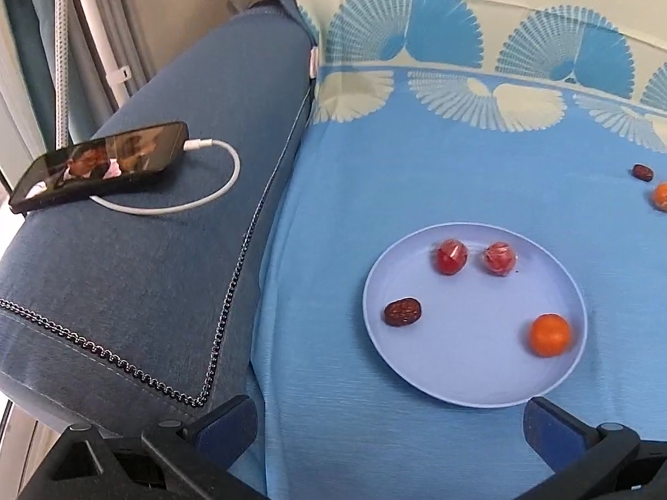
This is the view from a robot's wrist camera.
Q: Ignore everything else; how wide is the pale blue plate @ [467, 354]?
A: 202mm
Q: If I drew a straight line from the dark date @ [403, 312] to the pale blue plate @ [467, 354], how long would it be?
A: 66mm
